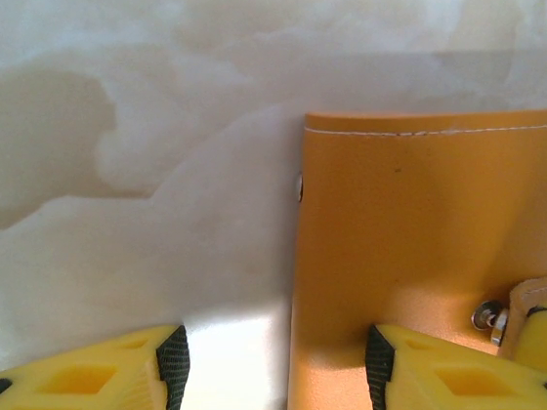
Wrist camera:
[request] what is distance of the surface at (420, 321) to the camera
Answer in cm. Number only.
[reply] 9.5
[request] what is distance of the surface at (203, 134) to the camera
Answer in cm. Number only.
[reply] 7.8
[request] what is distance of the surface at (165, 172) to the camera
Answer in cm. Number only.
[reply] 7.8
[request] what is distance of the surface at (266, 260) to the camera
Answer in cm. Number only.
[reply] 9.3
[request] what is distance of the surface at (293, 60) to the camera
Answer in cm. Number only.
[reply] 7.9
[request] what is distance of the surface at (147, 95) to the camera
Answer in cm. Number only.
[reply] 7.2
